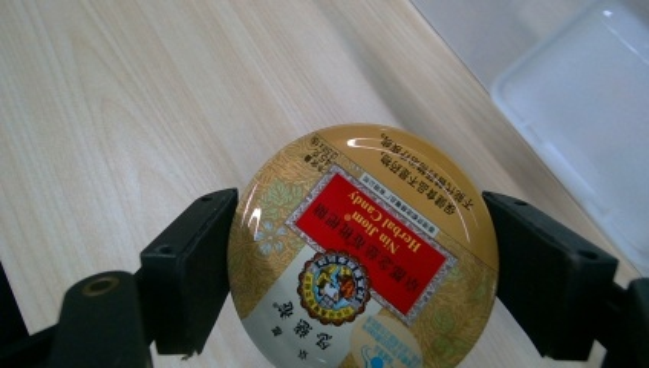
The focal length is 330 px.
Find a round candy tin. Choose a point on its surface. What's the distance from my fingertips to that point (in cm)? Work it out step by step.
Where the fingertips would meet: pixel (350, 203), depth: about 11.2 cm
Round candy tin: pixel (363, 252), depth: about 7.9 cm
Forward = object depth - fingertip depth = 7.9 - 11.2 = -3.3 cm
Right of the fingertips: about 0.1 cm
Down from the fingertips: about 1.0 cm
Distance = sqrt(forward^2 + right^2 + down^2) = sqrt((-3.3)^2 + 0.1^2 + 1.0^2) = 3.4 cm
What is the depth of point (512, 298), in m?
0.08
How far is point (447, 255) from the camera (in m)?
0.08
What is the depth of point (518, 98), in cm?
10.7
